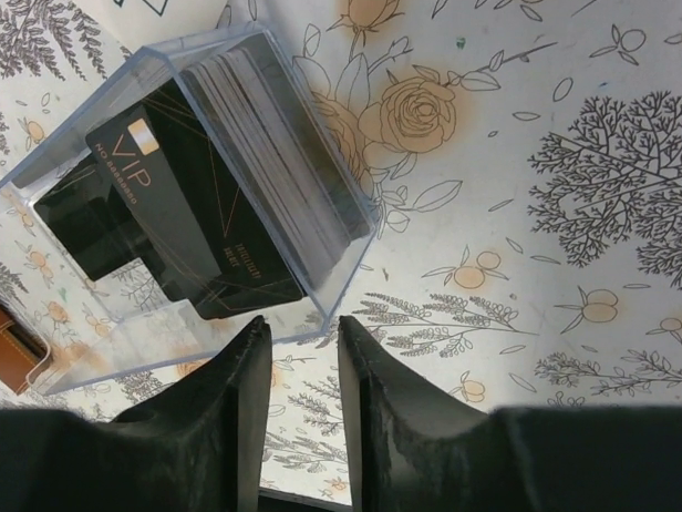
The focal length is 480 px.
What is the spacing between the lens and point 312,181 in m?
0.17

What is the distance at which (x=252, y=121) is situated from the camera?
0.511 feet

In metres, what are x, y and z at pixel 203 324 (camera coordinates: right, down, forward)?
(-0.078, 0.038, 0.265)

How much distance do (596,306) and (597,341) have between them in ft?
0.06

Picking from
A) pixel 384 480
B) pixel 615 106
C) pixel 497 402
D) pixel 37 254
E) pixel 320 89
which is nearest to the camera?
pixel 384 480

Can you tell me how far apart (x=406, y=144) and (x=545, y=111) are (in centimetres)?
4.5

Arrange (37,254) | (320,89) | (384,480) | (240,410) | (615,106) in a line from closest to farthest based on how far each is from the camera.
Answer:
1. (384,480)
2. (240,410)
3. (615,106)
4. (320,89)
5. (37,254)

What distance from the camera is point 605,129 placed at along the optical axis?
15.1cm

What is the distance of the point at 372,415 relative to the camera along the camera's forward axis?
7.7 centimetres

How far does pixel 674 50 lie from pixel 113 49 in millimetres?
195

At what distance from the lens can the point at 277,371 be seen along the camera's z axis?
0.869 ft

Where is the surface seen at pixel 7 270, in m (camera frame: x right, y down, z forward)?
(-0.227, 0.010, 0.308)

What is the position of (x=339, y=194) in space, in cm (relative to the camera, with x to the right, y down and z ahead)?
(-0.1, -2.3, 18.1)

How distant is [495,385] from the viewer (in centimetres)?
21.8

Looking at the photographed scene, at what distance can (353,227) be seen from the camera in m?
0.19

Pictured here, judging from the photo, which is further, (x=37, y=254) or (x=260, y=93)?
(x=37, y=254)

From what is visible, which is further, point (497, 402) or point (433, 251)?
point (497, 402)

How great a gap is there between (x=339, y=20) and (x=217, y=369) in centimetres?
12.1

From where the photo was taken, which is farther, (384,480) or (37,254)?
(37,254)

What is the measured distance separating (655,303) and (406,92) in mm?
114

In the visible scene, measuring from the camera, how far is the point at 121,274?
0.27 meters

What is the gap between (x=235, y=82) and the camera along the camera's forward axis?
0.502ft

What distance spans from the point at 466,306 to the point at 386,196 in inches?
2.24
